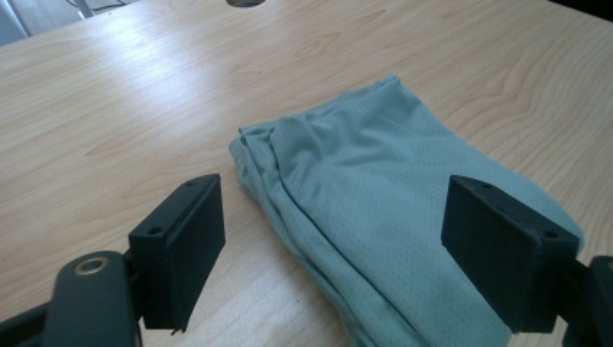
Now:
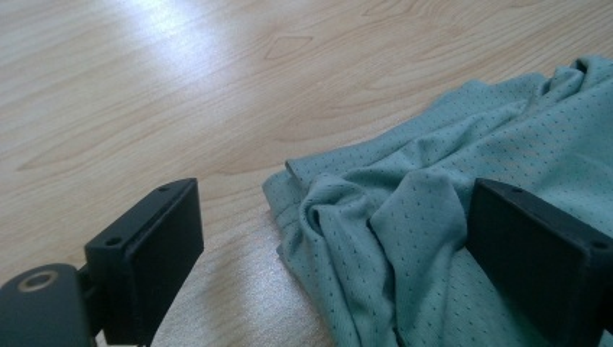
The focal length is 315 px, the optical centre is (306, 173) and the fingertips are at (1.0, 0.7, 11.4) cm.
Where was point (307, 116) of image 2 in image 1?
[256, 116]
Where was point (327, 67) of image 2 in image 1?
[269, 88]
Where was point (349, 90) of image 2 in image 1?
[281, 101]
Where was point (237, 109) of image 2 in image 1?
[215, 115]
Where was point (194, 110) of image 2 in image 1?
[188, 117]
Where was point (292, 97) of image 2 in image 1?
[248, 107]
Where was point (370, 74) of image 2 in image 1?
[295, 91]
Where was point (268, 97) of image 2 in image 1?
[233, 107]
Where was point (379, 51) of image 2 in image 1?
[301, 77]
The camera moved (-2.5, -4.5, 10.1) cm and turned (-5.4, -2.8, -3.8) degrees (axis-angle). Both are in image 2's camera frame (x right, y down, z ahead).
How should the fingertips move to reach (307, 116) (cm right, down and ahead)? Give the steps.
In image 1: (256, 116)
Lens distortion: small
Corrected for the turn = (256, 116) rotated by (5.4, 2.8, 3.8) degrees = (276, 82)
Shift in y = 82 - 116 = -34 px
Pixels from centre = 82 - 173 = -91 px
Depth = (focal length * move down - pixels from centre * move ahead) / shift = (315 * (-4.5) - (-91) * 10.1) / (-34) = (-1417.5 - (-919.1)) / (-34) = -498.4 / (-34) = 14.7 cm
Right of the camera = (x - centre x) * depth / focal length = (307 - 306) * 14.7 / 315 = 0.0 cm
Down from the camera = (y - centre y) * depth / focal length = (116 - 173) * 14.7 / 315 = -2.7 cm
From the fingertips = (right, down, depth) - fingertips = (0.0, -2.7, 14.7) - (1.0, 0.7, 11.4) = (-1.0, -3.4, 3.3) cm
Between the fingers? no
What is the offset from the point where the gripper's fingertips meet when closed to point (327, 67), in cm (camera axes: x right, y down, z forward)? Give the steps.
In image 1: (269, 88)
Lens distortion: small
Corrected for the turn = (269, 88) rotated by (5.4, 2.8, 3.8) degrees = (290, 54)
Shift in x = 290 - 327 = -37 px
Pixels from centre = 290 - 306 = -16 px
Depth = (focal length * move right - pixels from centre * move ahead) / shift = (315 * (-2.5) - (-16) * 10.1) / (-37) = (-787.5 - (-161.6)) / (-37) = -625.9 / (-37) = 16.9 cm
Right of the camera = (x - centre x) * depth / focal length = (327 - 306) * 16.9 / 315 = 1.1 cm
Down from the camera = (y - centre y) * depth / focal length = (67 - 173) * 16.9 / 315 = -5.7 cm
From the fingertips = (right, down, depth) - fingertips = (1.1, -5.7, 16.9) - (1.0, 0.7, 11.4) = (0.1, -6.4, 5.5) cm
Between the fingers? no
